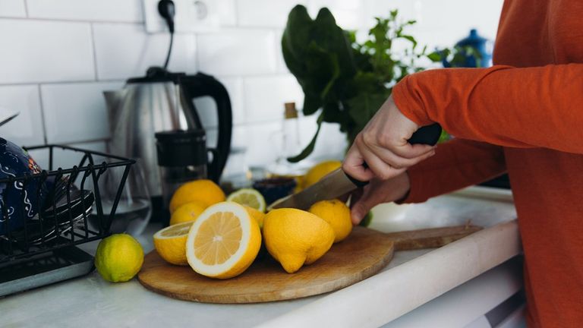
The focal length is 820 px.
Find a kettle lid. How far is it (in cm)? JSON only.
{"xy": [157, 76], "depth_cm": 122.2}
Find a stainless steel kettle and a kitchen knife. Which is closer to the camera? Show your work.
Stainless steel kettle: pixel (165, 115), depth ≈ 121.5 cm
Kitchen knife: pixel (345, 181), depth ≈ 104.4 cm
Compare the depths: 104.4 < 121.5
Closer: kitchen knife
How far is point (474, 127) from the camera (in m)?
0.91
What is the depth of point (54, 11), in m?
1.19
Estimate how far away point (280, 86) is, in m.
1.56
